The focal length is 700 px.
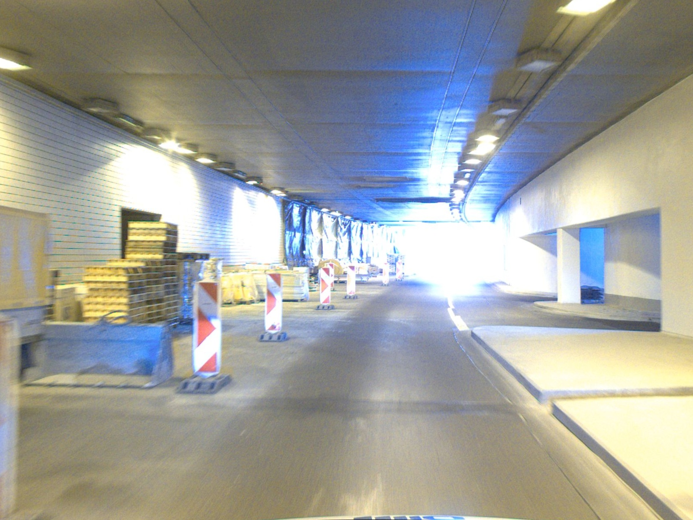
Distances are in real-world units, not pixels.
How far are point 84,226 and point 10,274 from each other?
9.16 meters

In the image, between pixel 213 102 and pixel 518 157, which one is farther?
pixel 518 157

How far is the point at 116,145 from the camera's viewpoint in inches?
666

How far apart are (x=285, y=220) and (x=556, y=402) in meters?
29.8

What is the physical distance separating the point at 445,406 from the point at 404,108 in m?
8.36

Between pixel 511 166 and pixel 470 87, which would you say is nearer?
pixel 470 87

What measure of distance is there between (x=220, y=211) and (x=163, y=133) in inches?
324

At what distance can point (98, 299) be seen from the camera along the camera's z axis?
39.4 feet

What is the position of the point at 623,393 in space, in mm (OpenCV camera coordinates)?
(2993, 1374, 7444)

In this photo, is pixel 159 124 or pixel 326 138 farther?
pixel 326 138

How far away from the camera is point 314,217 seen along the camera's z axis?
44.5 meters

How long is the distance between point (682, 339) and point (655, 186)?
3.28 m

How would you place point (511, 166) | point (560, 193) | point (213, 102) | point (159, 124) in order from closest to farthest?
1. point (213, 102)
2. point (159, 124)
3. point (560, 193)
4. point (511, 166)

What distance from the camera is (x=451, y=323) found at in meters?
16.4

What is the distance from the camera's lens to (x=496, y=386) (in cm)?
839

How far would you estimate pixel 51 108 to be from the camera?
13.8 meters

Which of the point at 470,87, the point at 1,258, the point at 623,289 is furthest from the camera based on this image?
the point at 623,289

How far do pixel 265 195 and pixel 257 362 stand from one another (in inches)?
902

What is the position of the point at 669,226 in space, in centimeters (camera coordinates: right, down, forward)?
(594, -58, 1265)

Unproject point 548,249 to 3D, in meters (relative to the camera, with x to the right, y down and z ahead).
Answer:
(8.74, -0.41, 30.04)

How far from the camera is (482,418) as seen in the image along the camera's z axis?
6.71 meters

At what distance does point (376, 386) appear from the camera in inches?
325

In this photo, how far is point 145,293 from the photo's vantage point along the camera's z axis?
12.8m
